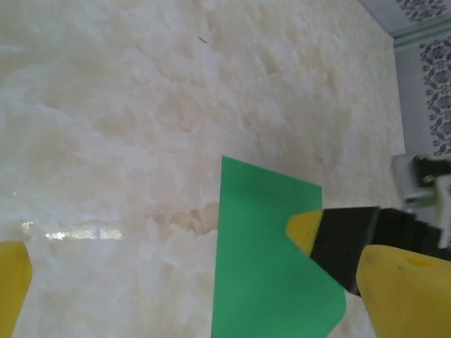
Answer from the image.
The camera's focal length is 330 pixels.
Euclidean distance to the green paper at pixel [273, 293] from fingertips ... 10.6 in.
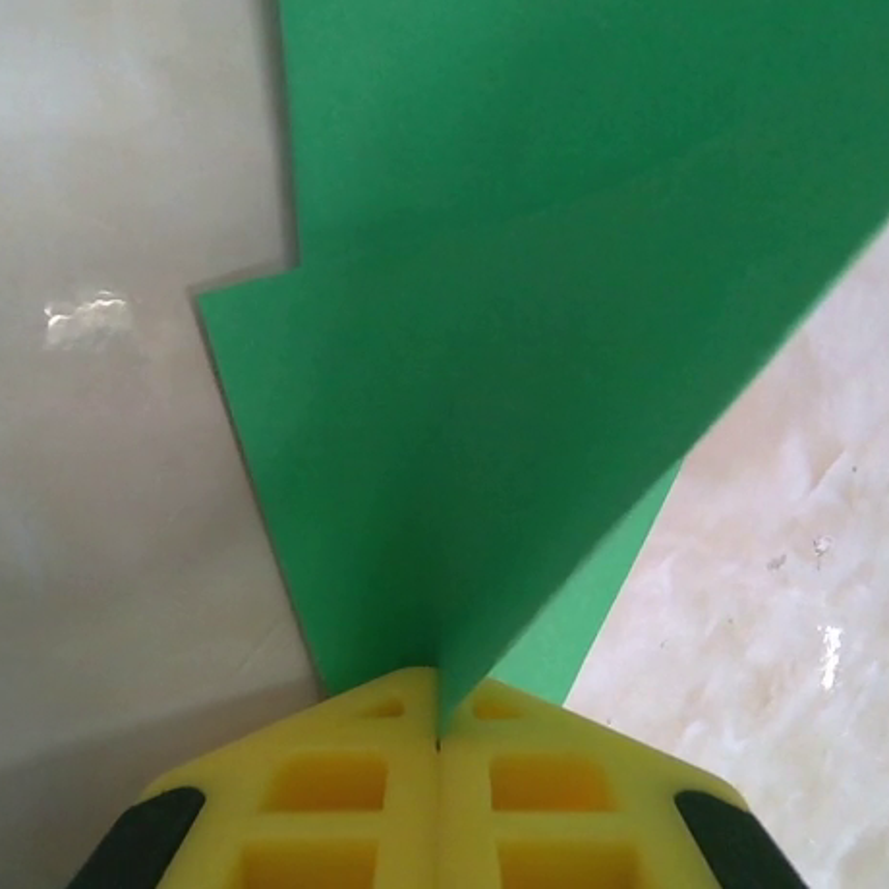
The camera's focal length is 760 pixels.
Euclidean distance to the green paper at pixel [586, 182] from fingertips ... 2.5 in.
